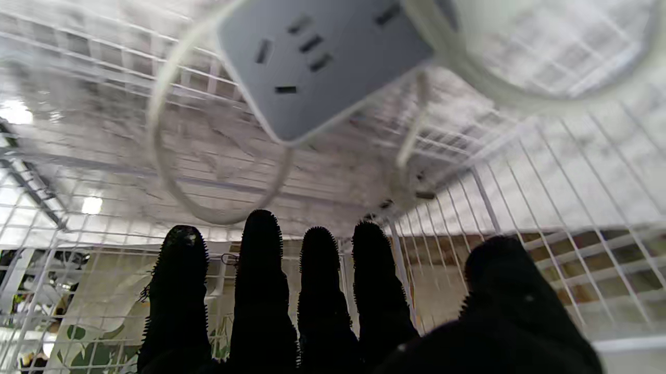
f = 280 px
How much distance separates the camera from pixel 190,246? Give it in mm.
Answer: 98 millimeters
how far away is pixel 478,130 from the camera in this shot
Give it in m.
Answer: 0.24 meters
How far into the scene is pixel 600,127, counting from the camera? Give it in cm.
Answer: 25 centimeters
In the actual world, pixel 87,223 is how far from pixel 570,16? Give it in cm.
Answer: 47 centimeters
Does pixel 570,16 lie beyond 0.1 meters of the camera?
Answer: yes
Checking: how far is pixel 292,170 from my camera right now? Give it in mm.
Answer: 275 millimeters
